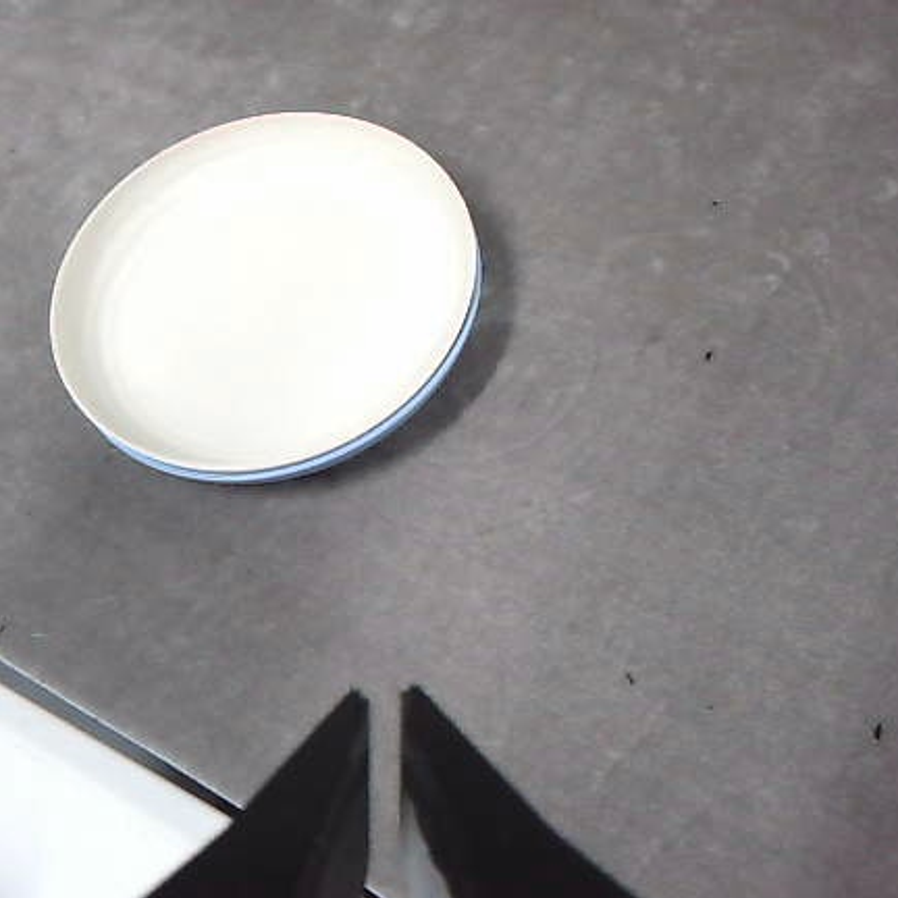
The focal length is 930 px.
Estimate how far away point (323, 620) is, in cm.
38.0
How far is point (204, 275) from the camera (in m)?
0.477
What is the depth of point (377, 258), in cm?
45.2
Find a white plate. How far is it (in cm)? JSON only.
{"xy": [269, 292], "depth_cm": 46.1}
